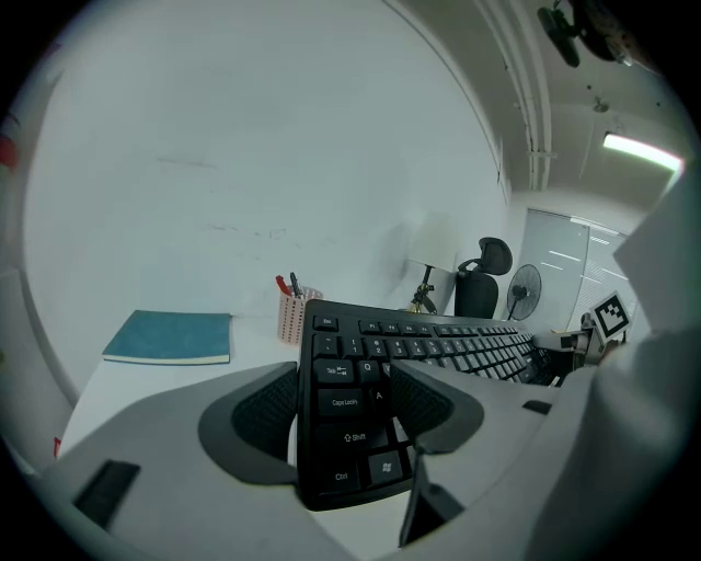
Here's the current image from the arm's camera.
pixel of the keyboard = 347,433
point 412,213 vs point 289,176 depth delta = 254 mm
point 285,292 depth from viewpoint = 299 mm
